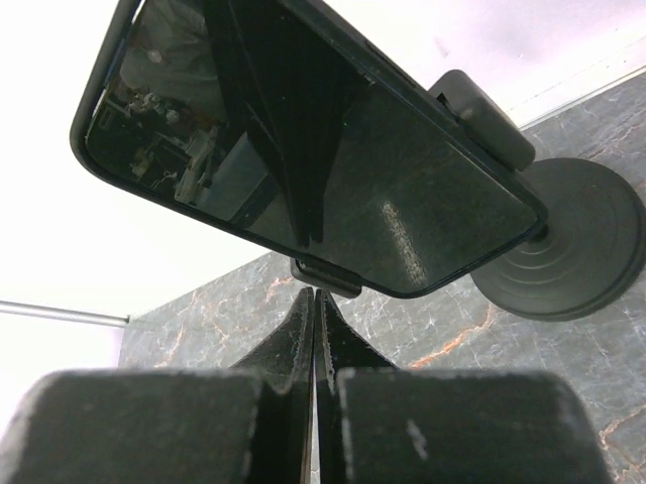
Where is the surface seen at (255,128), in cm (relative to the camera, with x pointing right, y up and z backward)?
(-1.8, 3.1, -10.7)

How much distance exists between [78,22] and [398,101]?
0.261m

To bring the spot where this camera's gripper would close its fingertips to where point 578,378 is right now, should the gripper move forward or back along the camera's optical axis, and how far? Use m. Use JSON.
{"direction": "forward", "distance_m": 0.088}

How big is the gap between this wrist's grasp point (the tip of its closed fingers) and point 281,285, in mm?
353

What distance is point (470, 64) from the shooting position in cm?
29.6

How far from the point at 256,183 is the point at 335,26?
49mm

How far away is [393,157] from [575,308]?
194mm

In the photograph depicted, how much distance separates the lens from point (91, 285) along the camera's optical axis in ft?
2.466

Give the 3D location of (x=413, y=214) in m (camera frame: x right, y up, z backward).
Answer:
(0.033, 0.010, -0.140)

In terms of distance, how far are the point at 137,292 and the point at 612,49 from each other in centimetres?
80.5

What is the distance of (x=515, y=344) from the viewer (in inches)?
10.63

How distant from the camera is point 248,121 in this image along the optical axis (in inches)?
4.15

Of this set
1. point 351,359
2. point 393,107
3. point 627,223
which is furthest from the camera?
point 627,223

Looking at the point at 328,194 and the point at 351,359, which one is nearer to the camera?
the point at 351,359

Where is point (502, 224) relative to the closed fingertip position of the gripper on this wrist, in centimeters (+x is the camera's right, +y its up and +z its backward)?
(7.1, 2.8, -0.2)

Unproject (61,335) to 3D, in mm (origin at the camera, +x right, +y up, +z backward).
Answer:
(-598, -212, -897)

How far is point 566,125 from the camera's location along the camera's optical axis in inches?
11.15

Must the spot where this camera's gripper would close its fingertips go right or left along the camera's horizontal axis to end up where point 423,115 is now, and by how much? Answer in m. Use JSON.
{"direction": "right", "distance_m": 0.031}

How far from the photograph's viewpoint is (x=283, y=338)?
0.096 metres

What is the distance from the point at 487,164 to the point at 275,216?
0.071 meters

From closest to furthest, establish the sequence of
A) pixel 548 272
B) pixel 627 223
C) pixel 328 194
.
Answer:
pixel 328 194 < pixel 627 223 < pixel 548 272

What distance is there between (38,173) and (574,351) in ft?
1.663

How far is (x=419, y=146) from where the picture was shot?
11.8cm

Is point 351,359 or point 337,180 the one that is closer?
point 351,359

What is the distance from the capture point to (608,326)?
0.233 meters

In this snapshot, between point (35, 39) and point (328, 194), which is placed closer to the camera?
point (328, 194)

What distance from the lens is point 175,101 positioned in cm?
9.8
